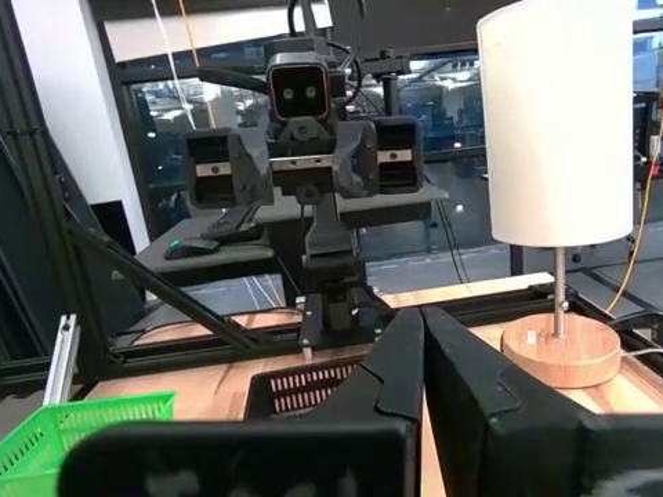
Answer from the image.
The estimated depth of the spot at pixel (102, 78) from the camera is 320.4cm.
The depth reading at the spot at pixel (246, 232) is 115.9cm.
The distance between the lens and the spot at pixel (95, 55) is 314.9cm.
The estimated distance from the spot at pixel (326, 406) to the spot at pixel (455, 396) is 2.4cm.
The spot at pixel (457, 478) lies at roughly 7.3cm from the camera.
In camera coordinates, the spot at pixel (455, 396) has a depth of 7.3cm.
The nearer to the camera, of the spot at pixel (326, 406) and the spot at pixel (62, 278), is the spot at pixel (326, 406).
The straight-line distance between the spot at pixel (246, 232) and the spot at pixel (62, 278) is 54.2cm.
